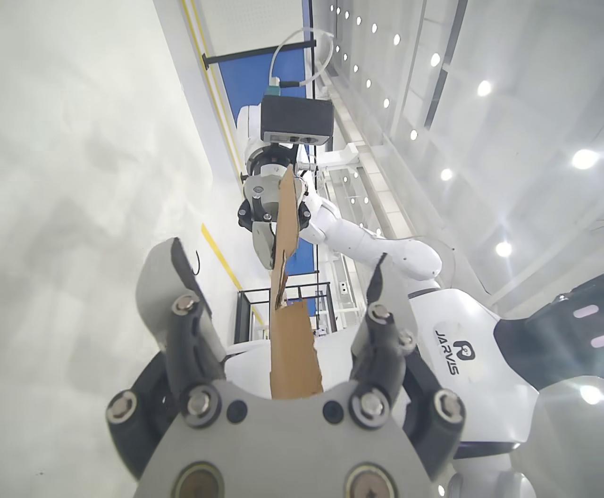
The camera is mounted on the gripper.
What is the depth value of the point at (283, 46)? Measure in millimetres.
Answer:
It's about 2158 mm away.
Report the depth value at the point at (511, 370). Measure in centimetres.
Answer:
Approximately 34.5 cm.
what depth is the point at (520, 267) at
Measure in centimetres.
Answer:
331.7 cm.
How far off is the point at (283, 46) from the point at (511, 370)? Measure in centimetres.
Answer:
roughly 292.6 cm
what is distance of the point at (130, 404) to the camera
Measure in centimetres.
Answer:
Around 6.5 cm.
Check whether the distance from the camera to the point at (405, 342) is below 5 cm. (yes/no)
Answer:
no
